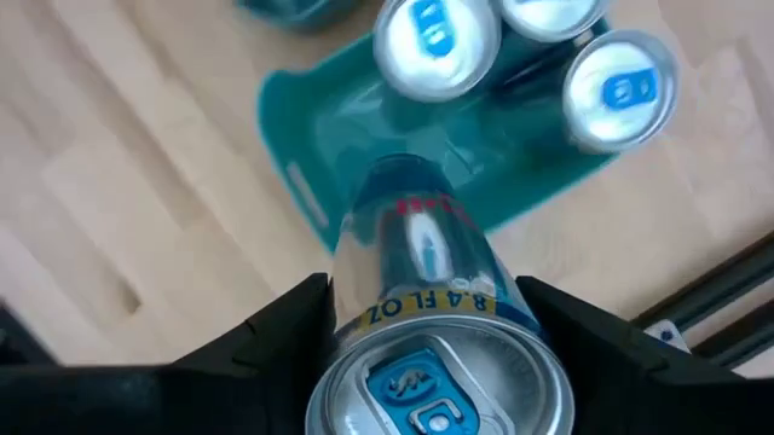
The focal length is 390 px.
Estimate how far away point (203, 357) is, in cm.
6.1
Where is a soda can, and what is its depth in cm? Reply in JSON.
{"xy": [547, 19], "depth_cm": 17.0}
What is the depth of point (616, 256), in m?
0.327
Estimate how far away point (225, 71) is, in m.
0.295
